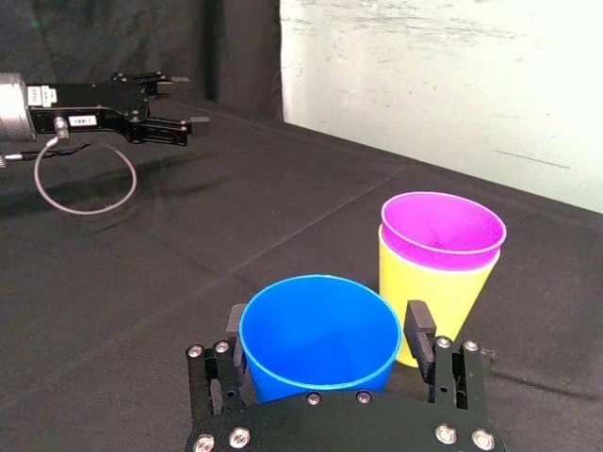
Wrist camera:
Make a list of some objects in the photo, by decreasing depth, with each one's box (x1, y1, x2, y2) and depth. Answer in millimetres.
- purple plastic cup: [382, 192, 507, 271]; 229 mm
- yellow plastic cup: [379, 227, 499, 367]; 184 mm

